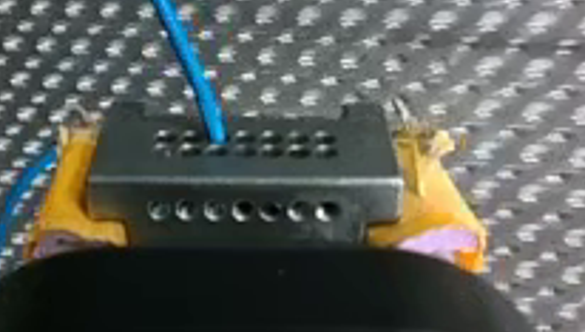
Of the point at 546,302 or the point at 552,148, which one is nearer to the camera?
the point at 552,148

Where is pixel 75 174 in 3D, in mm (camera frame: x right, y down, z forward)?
(-32, 1, 123)

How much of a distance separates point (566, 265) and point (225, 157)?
32.1 centimetres

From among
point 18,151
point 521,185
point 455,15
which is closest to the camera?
point 455,15

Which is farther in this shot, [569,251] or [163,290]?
[569,251]

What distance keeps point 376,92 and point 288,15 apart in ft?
0.176

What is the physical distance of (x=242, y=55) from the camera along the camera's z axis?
0.400 metres

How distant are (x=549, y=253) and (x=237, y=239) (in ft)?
1.037

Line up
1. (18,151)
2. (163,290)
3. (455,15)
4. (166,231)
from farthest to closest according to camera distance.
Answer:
(18,151) > (455,15) > (166,231) > (163,290)

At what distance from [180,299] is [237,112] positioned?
337 millimetres

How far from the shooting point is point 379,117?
0.128m

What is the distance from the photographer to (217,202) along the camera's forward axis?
0.379 ft

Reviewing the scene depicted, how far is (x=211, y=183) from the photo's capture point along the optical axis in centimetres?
11.4

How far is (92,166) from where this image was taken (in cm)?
11.6

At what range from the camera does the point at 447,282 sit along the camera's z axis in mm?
87

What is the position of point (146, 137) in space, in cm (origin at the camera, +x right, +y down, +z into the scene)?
(-2.1, -0.4, 12.2)

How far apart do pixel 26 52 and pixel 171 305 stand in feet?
1.245

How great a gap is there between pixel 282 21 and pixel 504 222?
13.9cm

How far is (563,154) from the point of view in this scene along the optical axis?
38.2 centimetres

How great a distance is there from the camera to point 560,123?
0.375m

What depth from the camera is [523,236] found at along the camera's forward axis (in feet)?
1.328

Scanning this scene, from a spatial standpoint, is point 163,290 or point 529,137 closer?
point 163,290

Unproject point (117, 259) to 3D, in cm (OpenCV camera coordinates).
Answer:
(-1.8, 1.0, 8.6)
